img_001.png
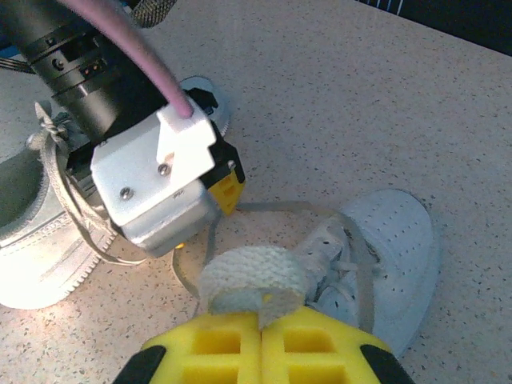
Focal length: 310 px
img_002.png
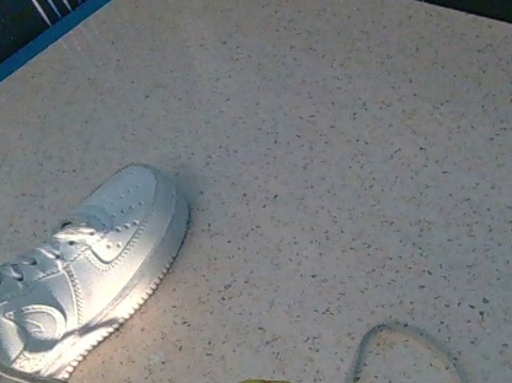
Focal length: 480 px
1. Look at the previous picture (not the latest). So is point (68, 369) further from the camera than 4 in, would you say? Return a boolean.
True
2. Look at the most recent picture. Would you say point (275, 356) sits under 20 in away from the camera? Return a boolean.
True
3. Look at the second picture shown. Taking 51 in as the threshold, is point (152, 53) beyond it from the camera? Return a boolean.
False
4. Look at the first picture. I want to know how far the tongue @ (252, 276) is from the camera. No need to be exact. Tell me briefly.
Approximately 3 in.
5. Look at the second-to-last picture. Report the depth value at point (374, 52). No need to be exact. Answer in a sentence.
The depth is 17 in.
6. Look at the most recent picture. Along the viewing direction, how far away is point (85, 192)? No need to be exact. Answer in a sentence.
Its depth is about 18 in.
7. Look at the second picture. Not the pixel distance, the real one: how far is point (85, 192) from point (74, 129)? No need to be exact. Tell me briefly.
4 in or so.
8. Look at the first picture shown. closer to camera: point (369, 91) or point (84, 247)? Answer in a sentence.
Point (84, 247) is closest.
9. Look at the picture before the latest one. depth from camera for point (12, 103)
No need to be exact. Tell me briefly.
About 17 in from the camera.
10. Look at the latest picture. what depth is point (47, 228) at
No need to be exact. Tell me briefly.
Roughly 17 in from the viewpoint.
